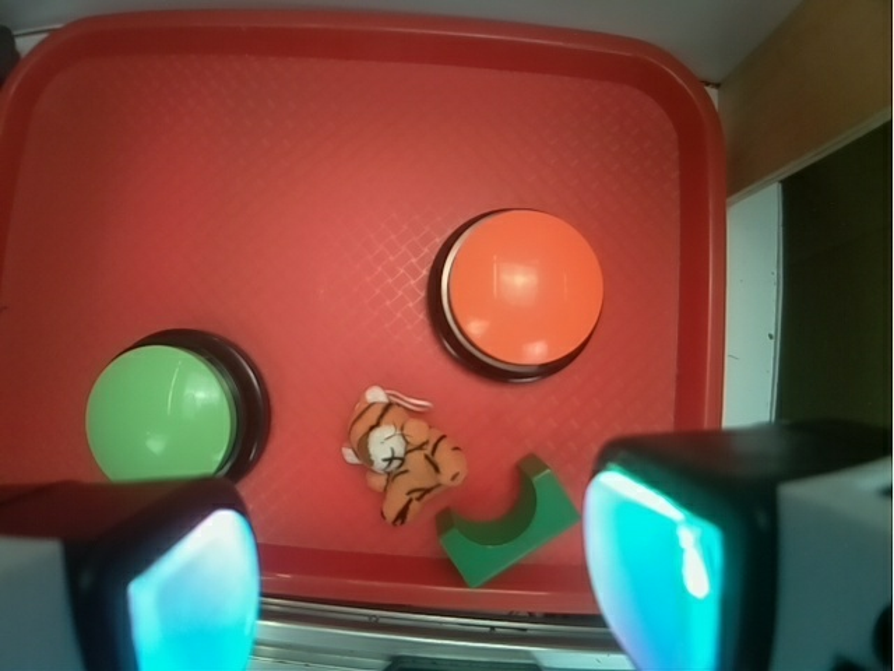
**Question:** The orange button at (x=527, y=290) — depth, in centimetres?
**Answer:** 20.2 centimetres

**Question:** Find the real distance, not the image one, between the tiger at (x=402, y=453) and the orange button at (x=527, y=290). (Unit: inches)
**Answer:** 3.6 inches

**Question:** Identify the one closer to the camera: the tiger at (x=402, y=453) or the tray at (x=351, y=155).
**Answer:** the tiger

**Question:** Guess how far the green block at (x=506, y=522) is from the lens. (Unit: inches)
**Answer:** 8.9 inches

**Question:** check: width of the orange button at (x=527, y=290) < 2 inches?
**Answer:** nope

